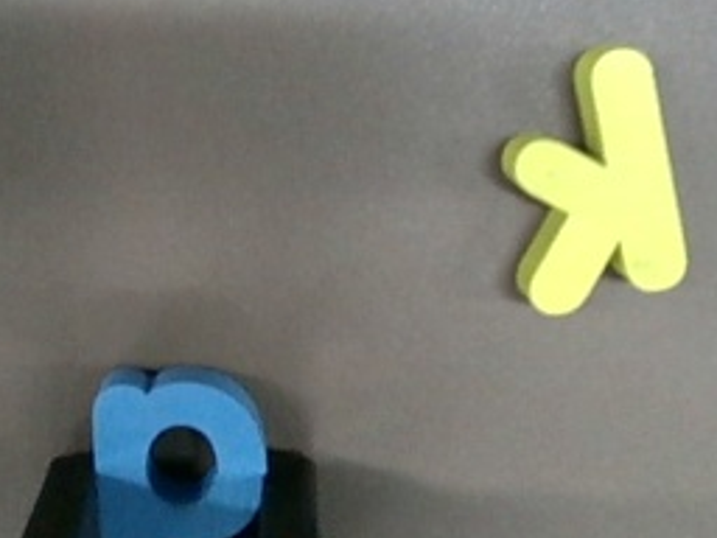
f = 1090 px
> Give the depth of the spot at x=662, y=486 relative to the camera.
7 in
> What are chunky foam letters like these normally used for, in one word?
Learning
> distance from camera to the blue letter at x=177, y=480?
6 in
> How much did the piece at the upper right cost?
Can't tell from the photo.
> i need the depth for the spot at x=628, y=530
7 in
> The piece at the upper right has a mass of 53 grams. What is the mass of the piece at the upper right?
Its mass is 53 grams.
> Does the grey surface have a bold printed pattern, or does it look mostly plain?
The grey surface looks mostly plain, with no bold printed pattern.
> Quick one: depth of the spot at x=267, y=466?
6 in
